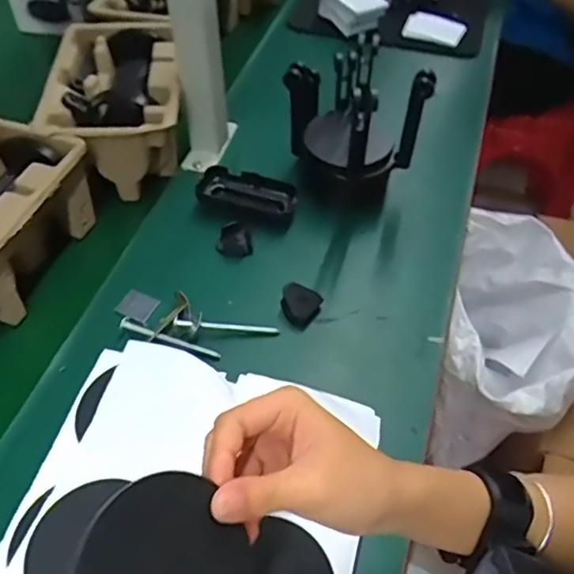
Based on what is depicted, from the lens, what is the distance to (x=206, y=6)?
0.57 meters

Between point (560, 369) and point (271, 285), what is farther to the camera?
point (560, 369)

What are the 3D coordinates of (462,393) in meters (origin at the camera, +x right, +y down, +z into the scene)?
(0.249, 0.151, 0.833)

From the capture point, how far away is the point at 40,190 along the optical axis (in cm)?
54.4

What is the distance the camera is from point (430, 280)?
622 mm

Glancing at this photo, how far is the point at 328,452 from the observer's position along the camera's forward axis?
0.30 m

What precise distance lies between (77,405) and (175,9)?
1.302ft

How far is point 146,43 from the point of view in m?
0.73

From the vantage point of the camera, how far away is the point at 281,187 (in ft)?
2.14

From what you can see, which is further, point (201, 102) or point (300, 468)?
point (201, 102)

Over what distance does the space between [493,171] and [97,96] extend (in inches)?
40.23

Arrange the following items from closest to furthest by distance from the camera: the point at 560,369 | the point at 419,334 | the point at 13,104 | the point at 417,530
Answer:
1. the point at 417,530
2. the point at 419,334
3. the point at 560,369
4. the point at 13,104

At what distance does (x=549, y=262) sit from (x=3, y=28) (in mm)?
920

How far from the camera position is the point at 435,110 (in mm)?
806

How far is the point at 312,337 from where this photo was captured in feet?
1.84

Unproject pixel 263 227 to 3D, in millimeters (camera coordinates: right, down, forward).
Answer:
(-25, -64, 629)

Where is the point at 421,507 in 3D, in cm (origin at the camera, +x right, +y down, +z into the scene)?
(7.4, 12.1, 32.2)

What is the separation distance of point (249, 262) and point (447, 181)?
30.0cm

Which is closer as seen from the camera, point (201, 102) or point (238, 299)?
point (238, 299)

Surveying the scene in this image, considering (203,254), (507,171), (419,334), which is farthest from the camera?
(507,171)

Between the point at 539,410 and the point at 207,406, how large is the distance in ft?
1.72

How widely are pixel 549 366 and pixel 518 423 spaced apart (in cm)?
11.1

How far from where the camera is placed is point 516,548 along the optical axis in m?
0.34
